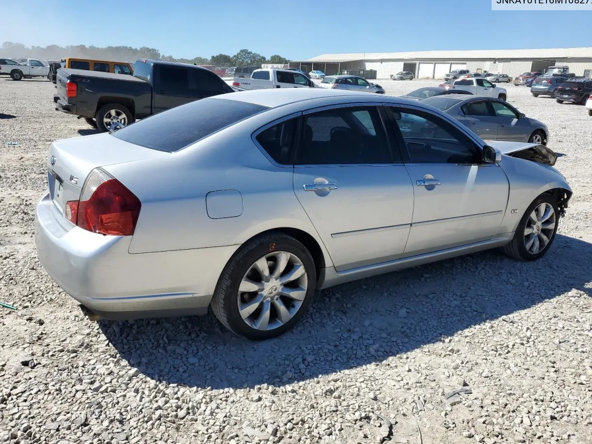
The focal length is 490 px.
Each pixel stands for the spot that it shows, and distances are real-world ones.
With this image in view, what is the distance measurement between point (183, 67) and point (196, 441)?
11.4 metres

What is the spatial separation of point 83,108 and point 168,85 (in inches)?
83.5

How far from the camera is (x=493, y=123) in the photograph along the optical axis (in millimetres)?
11580

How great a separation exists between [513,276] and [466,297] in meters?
0.77

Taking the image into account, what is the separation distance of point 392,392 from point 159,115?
2716 mm

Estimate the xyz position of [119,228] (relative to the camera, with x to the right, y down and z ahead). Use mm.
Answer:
(-959, 33, 2674)

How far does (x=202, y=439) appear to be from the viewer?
2.46 m

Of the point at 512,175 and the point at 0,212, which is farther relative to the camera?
the point at 0,212

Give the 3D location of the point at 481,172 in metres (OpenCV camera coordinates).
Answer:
(1.61, -0.43, 4.26)

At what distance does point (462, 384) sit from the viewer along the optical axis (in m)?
2.99

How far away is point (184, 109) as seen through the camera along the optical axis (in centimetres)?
386

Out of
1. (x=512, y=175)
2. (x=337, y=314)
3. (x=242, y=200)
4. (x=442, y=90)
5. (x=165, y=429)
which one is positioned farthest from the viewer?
(x=442, y=90)

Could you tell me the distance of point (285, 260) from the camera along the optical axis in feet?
10.6

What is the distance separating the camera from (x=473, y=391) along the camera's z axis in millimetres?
2938

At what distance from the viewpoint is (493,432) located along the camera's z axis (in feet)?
8.58

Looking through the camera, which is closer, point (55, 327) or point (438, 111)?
point (55, 327)

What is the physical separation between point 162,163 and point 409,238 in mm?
1985

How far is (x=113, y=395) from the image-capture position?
2.71 m

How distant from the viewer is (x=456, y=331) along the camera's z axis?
3.61m

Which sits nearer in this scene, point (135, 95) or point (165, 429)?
point (165, 429)

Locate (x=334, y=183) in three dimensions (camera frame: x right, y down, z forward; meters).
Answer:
(0.26, -0.26, 3.36)

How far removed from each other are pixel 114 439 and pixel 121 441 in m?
0.04

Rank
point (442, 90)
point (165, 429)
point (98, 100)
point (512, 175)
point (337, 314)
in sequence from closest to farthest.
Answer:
point (165, 429), point (337, 314), point (512, 175), point (98, 100), point (442, 90)
